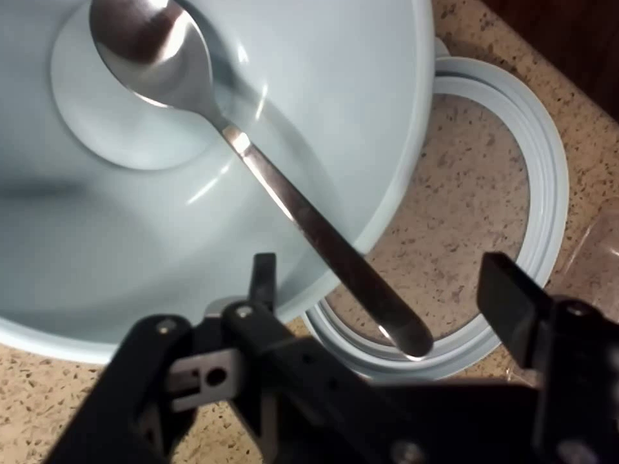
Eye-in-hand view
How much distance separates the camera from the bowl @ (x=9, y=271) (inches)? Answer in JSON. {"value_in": 6.1}
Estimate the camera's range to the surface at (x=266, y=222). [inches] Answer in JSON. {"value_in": 7.9}
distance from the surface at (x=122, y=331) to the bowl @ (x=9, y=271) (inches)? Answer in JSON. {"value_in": 1.7}
